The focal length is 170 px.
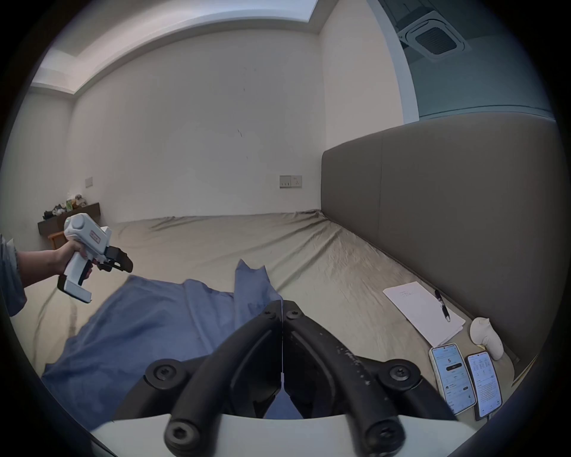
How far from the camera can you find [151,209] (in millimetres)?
1159

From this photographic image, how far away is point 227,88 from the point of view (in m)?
0.991

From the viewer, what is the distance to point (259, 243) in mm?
717

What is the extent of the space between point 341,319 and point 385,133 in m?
0.645

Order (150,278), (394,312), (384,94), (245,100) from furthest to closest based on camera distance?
(245,100), (384,94), (150,278), (394,312)

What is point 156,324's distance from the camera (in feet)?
0.839

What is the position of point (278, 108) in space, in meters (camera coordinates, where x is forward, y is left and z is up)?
(1.102, 0.058, 0.944)

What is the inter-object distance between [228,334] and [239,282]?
16.7 cm

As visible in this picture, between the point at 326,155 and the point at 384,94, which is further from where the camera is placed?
the point at 326,155

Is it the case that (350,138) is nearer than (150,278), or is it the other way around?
(150,278)

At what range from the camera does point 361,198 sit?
733 millimetres

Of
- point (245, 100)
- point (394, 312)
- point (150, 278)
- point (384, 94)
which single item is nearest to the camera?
point (394, 312)

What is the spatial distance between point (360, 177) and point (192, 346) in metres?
0.852

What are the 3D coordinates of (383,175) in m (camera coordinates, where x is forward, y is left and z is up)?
(0.556, -0.375, 0.205)

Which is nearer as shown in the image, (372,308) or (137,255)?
(372,308)

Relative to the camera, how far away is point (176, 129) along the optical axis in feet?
3.340

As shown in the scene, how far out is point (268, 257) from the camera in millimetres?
597

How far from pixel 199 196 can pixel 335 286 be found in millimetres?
1206

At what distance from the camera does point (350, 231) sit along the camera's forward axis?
2.841 feet

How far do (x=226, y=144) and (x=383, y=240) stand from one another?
1.208m

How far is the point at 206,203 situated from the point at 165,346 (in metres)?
1.176

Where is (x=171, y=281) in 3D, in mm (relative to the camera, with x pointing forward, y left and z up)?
(417, 345, -159)

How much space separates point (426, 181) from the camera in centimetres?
36.6
